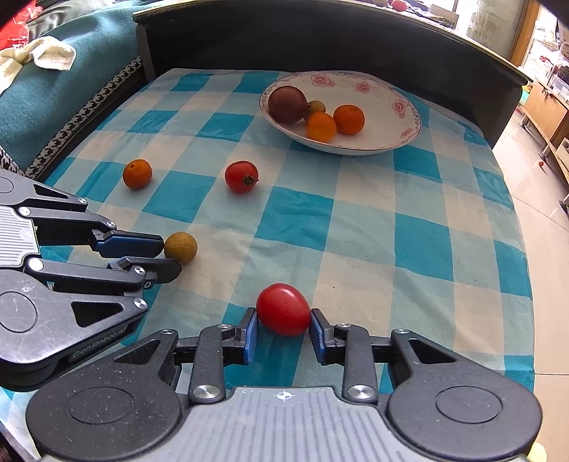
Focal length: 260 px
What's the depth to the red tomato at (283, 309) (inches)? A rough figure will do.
Approx. 5 in.

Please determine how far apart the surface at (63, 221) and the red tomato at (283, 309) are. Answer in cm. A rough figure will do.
Approx. 13 cm.

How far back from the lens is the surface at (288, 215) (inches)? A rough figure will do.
Approx. 8 in.

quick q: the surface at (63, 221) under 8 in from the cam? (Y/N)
Y.

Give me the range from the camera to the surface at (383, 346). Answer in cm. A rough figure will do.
Approx. 9 cm.

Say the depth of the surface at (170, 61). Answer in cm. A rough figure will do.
Approx. 34 cm.

